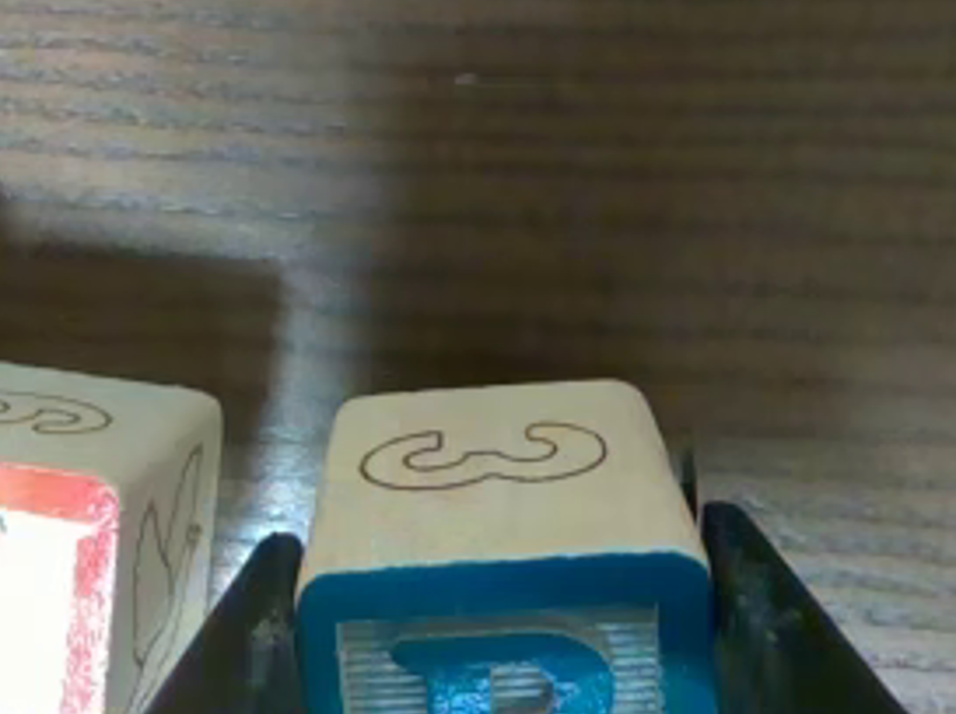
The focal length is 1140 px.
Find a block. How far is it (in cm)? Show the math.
Location: (502, 586)
Edges: (299, 614), (709, 614)
Span in pixels = 709 - 299 = 410 px
Actual span: about 2.9 cm
Distance from the camera = focal length * actual span / span in pixels = 1140 * 2.9 / 410 = 8.1 cm
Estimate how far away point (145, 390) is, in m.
0.118
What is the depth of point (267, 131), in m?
0.119
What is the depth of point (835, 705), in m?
0.064
